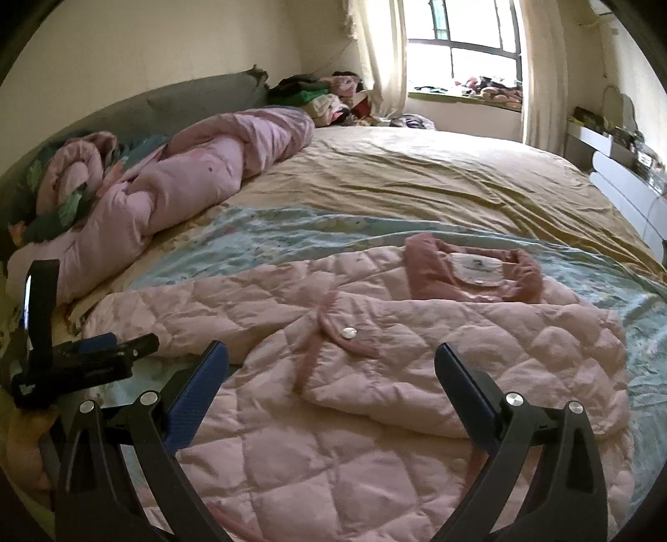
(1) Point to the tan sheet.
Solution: (417, 175)
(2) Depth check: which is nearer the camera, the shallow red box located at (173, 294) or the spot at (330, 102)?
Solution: Not in the image.
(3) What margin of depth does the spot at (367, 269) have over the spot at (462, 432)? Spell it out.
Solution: Twenty centimetres.
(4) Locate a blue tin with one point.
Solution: Not in frame.
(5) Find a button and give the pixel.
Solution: (348, 332)
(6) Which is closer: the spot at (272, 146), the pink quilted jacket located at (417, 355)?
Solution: The pink quilted jacket located at (417, 355).
